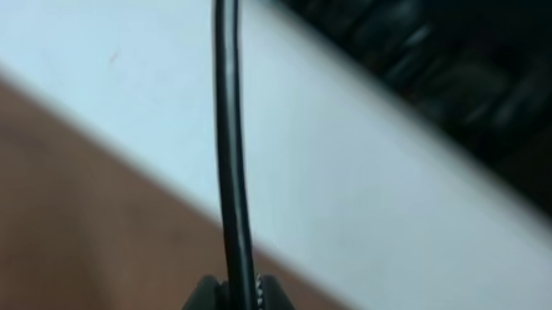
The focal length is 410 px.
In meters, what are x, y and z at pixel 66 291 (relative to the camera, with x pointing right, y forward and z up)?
(-0.270, 0.498, -0.177)

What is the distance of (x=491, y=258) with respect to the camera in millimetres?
815

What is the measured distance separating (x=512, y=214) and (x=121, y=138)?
2.374 feet

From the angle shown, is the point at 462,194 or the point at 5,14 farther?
the point at 462,194

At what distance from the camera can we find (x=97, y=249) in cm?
56.5

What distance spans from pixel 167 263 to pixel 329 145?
0.335 metres

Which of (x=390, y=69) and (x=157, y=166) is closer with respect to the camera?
(x=390, y=69)

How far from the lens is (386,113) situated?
67.8 cm

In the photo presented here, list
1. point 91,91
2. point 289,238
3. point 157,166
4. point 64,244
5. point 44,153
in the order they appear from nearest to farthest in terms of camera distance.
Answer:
point 64,244
point 44,153
point 91,91
point 157,166
point 289,238

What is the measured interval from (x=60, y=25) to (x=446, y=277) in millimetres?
854

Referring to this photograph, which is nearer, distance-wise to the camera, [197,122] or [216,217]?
[197,122]

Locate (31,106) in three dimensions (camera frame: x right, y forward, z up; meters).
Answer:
(-0.419, 0.656, 0.083)

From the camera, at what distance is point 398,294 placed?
2.844 ft

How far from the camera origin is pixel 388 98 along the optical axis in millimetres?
664

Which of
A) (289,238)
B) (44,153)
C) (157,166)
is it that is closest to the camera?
(44,153)

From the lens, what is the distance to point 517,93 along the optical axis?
689mm

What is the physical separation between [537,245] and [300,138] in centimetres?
49.5

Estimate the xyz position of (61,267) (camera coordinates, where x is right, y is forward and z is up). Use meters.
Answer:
(-0.286, 0.515, -0.150)

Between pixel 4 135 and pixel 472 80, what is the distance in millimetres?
746

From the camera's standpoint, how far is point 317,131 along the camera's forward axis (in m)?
0.703

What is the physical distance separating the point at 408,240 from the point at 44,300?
629mm

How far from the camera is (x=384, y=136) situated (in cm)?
69.7

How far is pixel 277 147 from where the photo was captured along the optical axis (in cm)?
72.0
